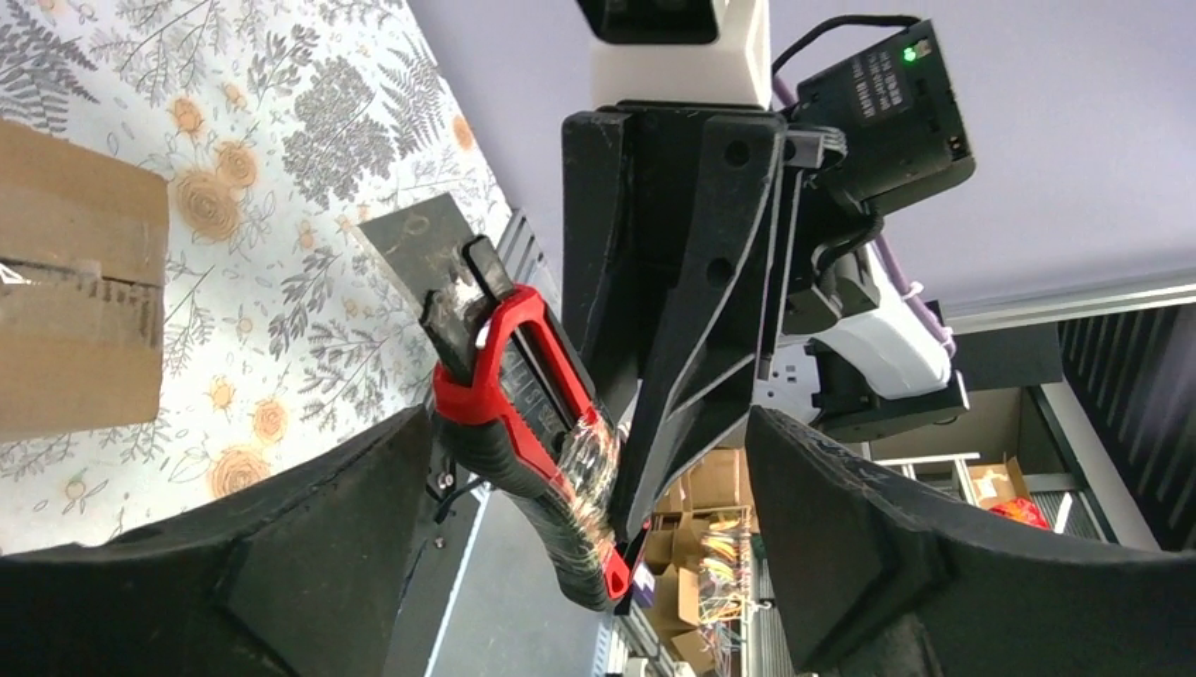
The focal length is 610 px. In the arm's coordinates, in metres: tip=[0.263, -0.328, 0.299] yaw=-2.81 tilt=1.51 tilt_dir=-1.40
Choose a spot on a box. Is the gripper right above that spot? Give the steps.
Box: at (85, 215)
Where the gripper would land: (591, 421)
Offset right in the picture ~ -0.052 m
Offset up in the picture ~ 0.078 m
Picture right, in the arm's axes = (cos(yaw), sin(yaw)) = (cos(-2.81), sin(-2.81)) = (-0.946, -0.326)
Picture up, in the arm's axes = (-sin(yaw), cos(yaw)) = (0.326, -0.946)
Move = offset right * picture right + offset up * picture up = -0.052 * (-0.946, -0.326) + 0.078 * (0.326, -0.946) = (0.075, -0.057) m
Goal = tip + move = (0.263, -0.328) + (0.075, -0.057) = (0.338, -0.385) m
Length of the move = sqrt(0.075**2 + (-0.057)**2) = 0.094 m
Lined up (within 0.02 m)? 0.094 >= 0.02, so no
